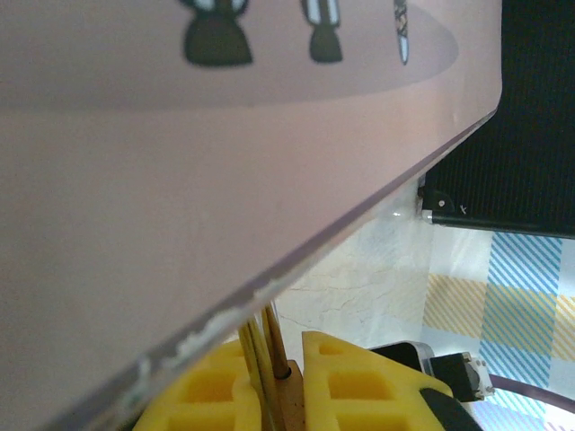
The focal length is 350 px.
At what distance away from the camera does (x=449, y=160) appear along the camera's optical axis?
16.04 inches

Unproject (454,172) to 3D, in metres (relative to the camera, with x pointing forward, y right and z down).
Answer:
(0.404, 0.197, -0.050)

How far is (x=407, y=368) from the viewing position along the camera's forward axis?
7.0 centimetres

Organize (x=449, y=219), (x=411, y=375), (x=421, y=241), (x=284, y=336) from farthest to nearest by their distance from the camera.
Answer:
1. (x=421, y=241)
2. (x=449, y=219)
3. (x=284, y=336)
4. (x=411, y=375)

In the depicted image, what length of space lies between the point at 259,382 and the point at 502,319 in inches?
23.04

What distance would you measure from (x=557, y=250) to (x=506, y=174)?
8.91 inches

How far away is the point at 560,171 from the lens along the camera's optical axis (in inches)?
13.57

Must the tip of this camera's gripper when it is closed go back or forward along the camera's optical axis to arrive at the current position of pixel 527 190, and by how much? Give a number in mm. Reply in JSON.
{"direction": "forward", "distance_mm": 267}

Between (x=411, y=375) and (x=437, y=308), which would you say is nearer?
(x=411, y=375)

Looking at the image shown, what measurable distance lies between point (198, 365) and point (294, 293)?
147 millimetres

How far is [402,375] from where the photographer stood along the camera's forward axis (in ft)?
0.221

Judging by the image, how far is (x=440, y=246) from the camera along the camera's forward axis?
592 millimetres

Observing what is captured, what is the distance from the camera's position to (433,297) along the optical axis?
587 millimetres

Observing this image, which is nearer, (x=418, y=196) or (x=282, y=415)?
(x=282, y=415)

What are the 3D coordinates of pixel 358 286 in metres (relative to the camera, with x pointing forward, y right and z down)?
(0.300, 0.064, 0.060)

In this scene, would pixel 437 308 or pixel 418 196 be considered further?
pixel 437 308

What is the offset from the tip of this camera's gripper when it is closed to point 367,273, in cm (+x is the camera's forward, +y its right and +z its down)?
(22.3, 7.6, 1.6)

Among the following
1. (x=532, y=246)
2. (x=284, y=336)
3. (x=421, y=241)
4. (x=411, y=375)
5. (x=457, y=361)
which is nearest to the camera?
(x=411, y=375)

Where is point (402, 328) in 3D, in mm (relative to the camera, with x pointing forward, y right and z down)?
(435, 148, 138)

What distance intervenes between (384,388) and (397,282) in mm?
352

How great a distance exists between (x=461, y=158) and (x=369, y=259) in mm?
184

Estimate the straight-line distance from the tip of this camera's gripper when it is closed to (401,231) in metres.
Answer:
0.327

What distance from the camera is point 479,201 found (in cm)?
38.6

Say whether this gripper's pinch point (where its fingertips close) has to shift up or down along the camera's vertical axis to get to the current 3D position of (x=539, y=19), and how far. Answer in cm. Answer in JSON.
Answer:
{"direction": "up", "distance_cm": 24.2}

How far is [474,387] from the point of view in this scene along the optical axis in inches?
7.06

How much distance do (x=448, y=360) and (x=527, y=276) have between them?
0.432 meters

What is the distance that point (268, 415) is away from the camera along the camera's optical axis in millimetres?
68
